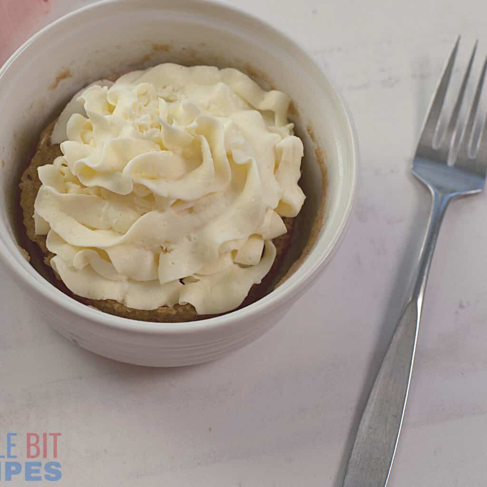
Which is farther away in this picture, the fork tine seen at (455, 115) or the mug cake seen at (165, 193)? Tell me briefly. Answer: My answer is the fork tine.
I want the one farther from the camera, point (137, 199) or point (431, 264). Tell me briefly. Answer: The farther one is point (431, 264).
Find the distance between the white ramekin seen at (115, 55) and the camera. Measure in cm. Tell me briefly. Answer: The white ramekin seen at (115, 55) sits about 27 cm away.
